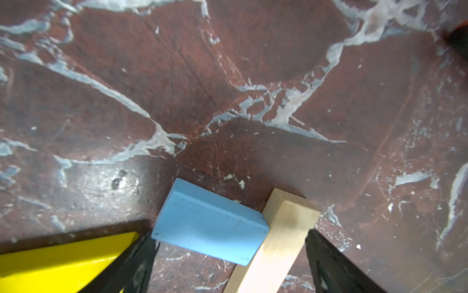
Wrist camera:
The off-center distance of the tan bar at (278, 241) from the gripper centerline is 1 inch right.
